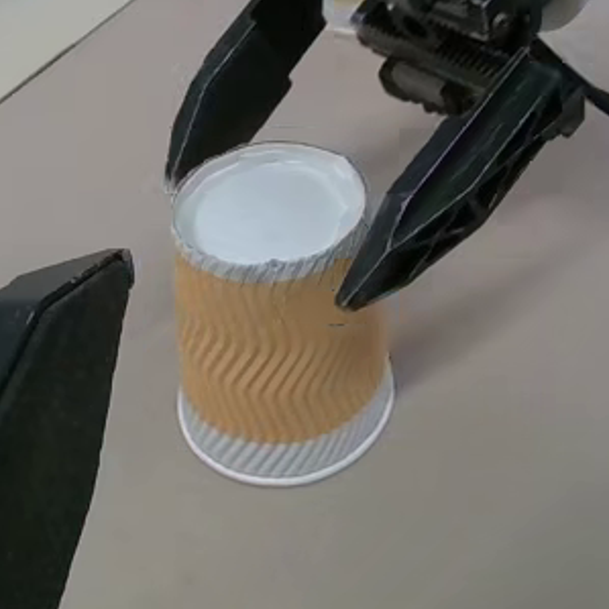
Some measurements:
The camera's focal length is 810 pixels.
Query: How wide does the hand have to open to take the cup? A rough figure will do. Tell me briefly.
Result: Maybe 5 cm.
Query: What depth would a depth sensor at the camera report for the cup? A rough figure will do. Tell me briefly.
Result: About 19 cm.
